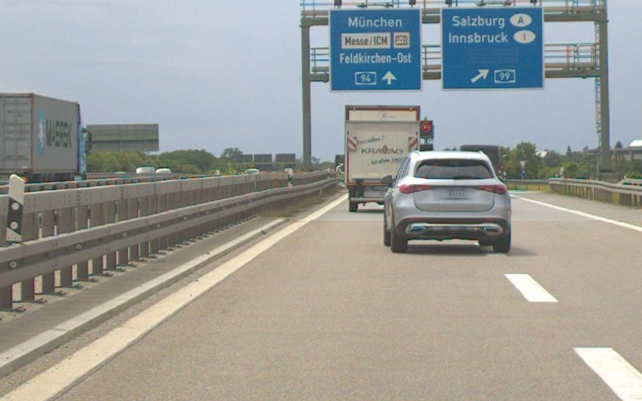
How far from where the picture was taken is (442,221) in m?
36.2

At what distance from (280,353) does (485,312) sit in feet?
15.7

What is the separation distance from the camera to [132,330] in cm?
1978

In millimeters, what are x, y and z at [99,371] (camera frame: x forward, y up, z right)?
(16048, -1140, -1485)

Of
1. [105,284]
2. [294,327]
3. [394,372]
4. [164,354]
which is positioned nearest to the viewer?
[394,372]

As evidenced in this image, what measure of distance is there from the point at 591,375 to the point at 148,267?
13.1m

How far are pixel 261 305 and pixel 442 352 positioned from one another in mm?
5482

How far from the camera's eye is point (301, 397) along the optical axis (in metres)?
14.6

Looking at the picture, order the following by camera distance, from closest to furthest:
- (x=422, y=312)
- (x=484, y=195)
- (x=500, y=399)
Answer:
(x=500, y=399) → (x=422, y=312) → (x=484, y=195)

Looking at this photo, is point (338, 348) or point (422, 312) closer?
point (338, 348)

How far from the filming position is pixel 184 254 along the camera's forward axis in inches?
1277

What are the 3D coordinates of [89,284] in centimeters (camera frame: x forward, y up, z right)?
(2521, -88, -244)

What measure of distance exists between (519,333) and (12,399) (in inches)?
245

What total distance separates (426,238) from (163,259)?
7.20 m

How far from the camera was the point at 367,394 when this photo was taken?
48.1 feet

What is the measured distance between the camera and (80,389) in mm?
14987

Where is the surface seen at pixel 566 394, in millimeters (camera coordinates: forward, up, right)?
(14707, -1194, 1524)

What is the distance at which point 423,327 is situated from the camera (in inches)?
789

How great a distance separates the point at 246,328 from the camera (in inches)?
785

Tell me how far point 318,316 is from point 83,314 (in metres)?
2.33

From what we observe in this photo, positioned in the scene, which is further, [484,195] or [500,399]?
[484,195]

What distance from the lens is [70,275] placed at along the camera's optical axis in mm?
24398
